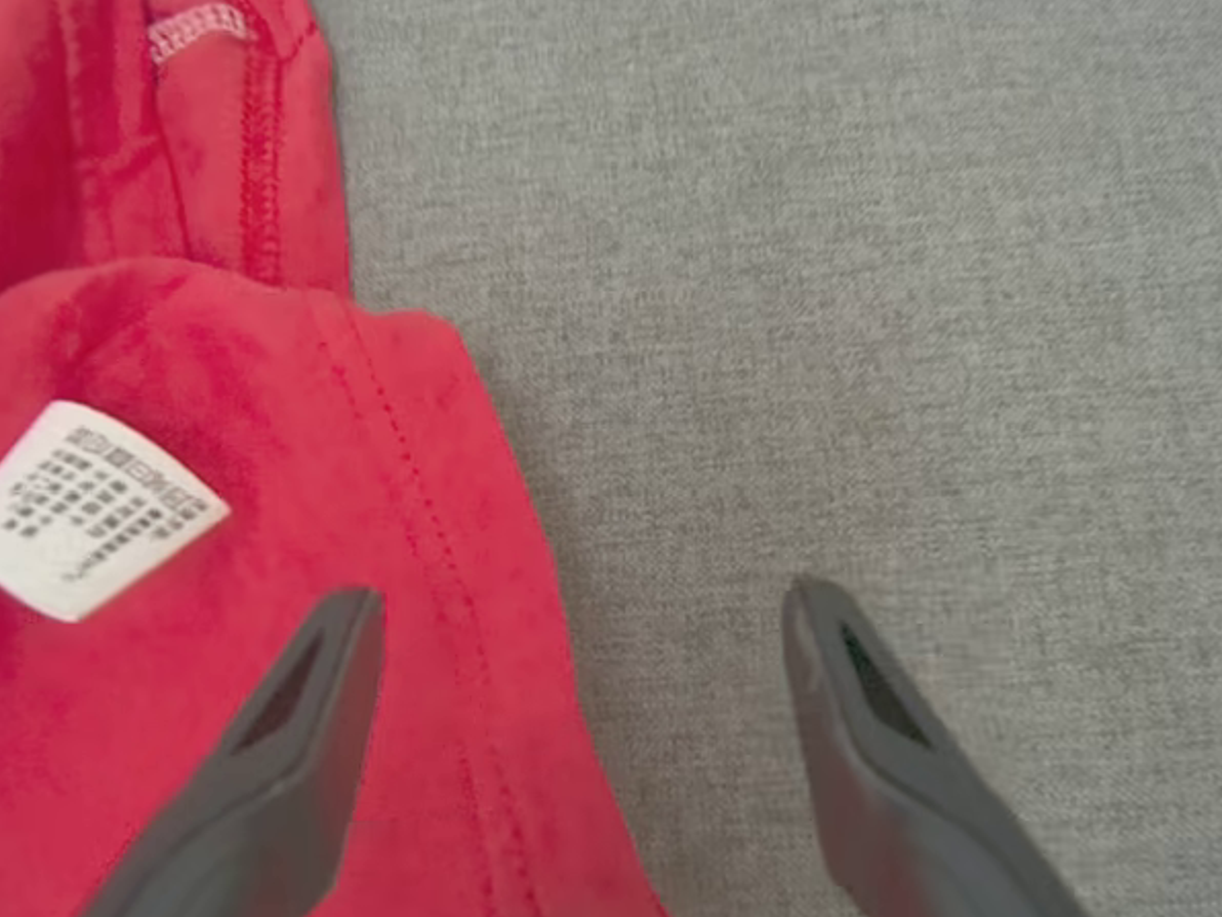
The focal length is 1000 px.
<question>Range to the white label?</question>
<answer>123 mm</answer>
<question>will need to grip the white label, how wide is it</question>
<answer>22 mm</answer>
